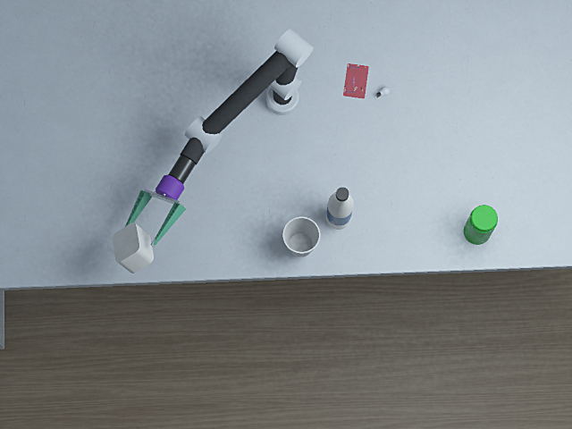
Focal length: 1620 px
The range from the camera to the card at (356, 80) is 4.01 metres.
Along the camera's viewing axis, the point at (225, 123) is 3.81 metres out.
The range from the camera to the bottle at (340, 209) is 3.76 metres.
